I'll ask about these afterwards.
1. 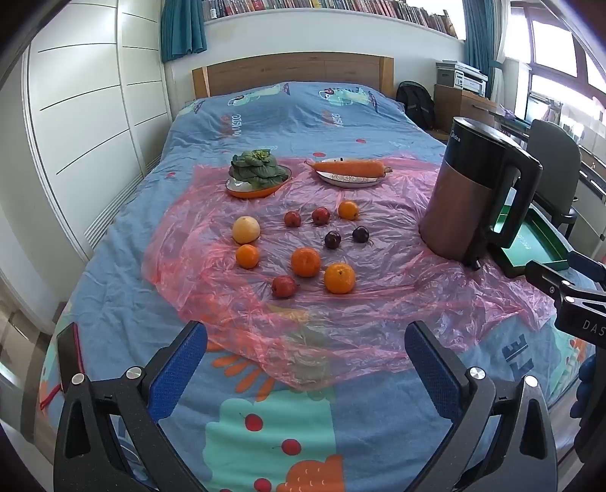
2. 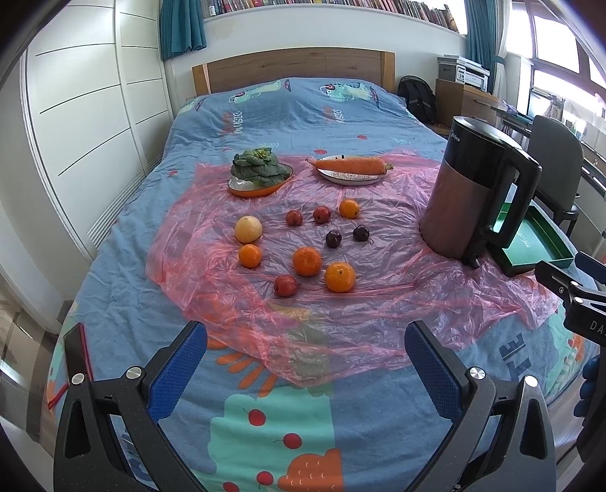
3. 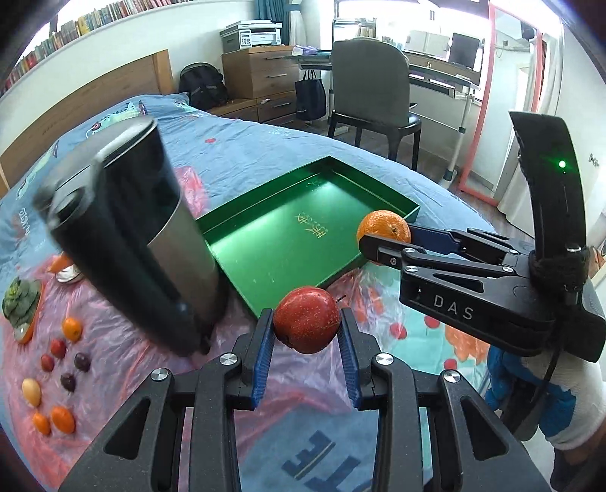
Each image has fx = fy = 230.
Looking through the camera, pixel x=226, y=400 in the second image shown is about 22.8 cm away.
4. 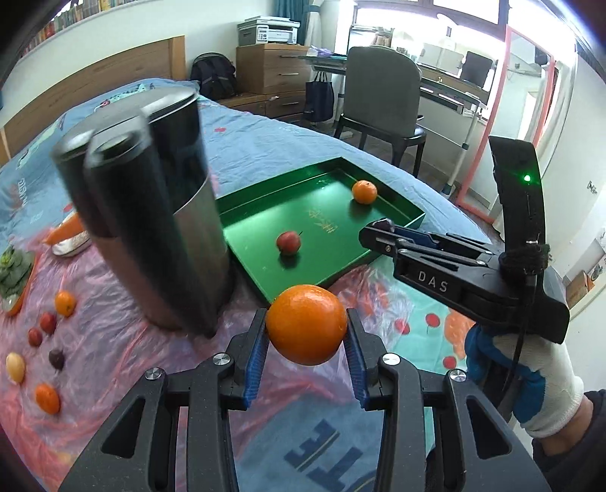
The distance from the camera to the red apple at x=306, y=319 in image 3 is 10.0 cm.
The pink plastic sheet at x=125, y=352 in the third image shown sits 22.3 cm from the camera.
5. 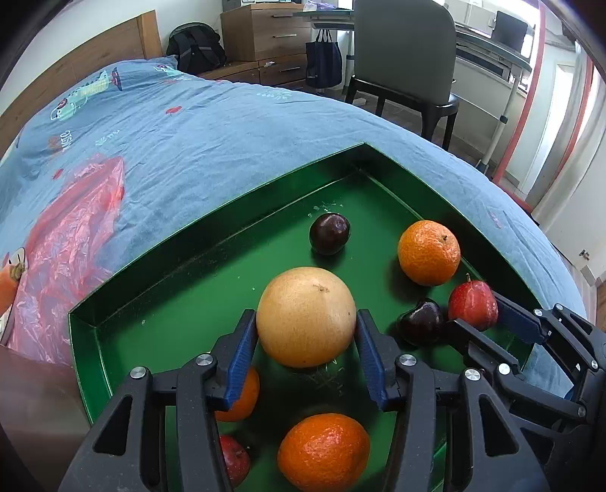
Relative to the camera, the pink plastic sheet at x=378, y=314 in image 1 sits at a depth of 29.0 cm.
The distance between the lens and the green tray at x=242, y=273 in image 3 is 31.2 cm.
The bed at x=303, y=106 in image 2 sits 102.3 cm from the camera.
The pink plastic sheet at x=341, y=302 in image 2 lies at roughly 31.6 cm from the camera.
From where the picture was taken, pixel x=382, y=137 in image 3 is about 184.1 cm away.
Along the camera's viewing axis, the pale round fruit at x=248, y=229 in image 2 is 41.1 cm out.
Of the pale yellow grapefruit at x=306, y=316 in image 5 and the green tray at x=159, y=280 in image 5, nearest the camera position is the pale yellow grapefruit.
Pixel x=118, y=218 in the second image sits 56.6 cm from the camera.
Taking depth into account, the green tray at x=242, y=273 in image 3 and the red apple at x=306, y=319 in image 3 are 22.9 cm apart.
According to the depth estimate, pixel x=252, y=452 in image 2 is 18.2 cm from the camera.
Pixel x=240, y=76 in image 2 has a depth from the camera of 130.7 cm.
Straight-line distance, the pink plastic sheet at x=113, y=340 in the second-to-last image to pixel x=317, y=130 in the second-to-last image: 217.7 cm.
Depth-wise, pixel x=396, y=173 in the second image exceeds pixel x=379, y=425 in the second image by 36.3 cm.
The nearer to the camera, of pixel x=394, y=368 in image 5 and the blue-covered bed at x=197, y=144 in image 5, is pixel x=394, y=368 in image 5.
